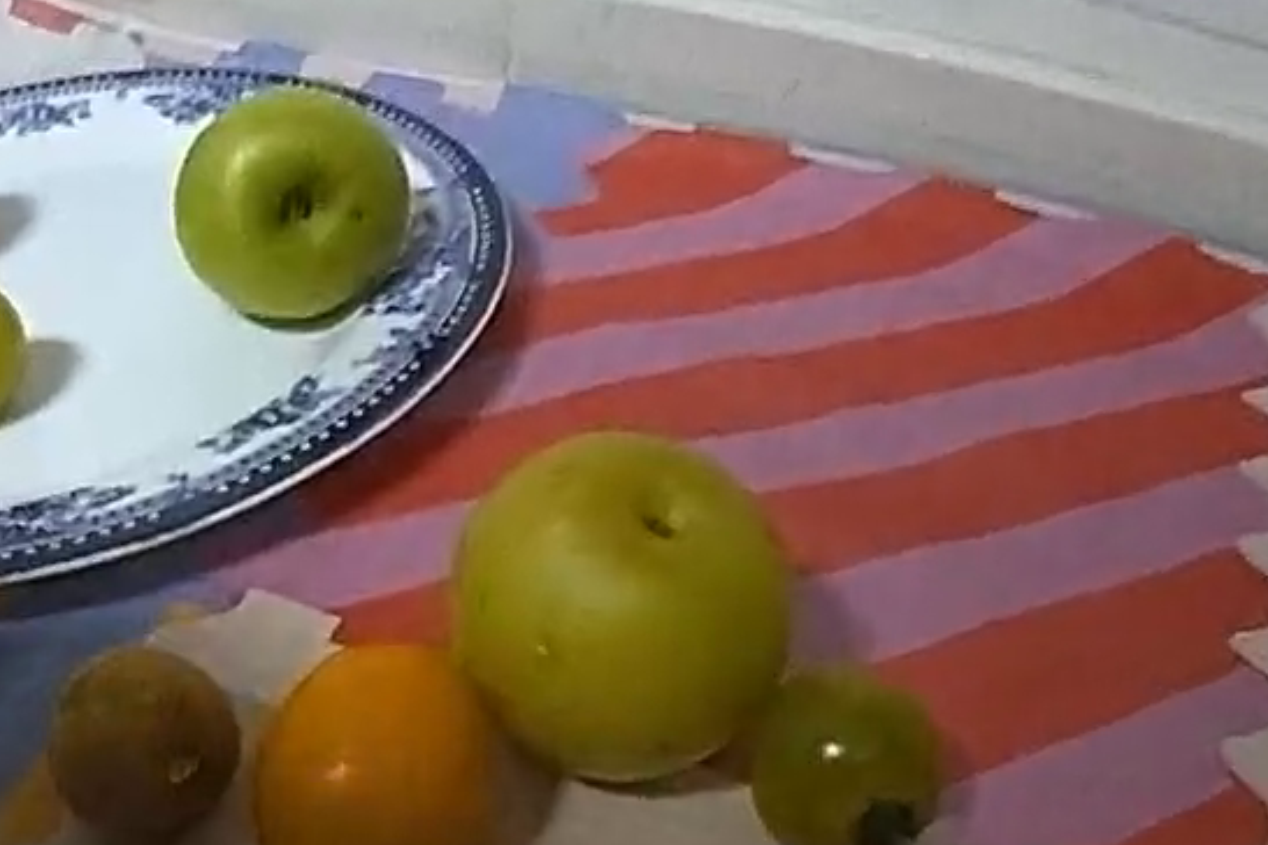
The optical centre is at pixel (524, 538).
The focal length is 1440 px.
<question>How is the green apple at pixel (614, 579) positioned relative to the camera? Give its x, y, z in centimetres, where the axes are x right, y down, z forward.</question>
<answer>[0.8, 0.0, 18.6]</answer>
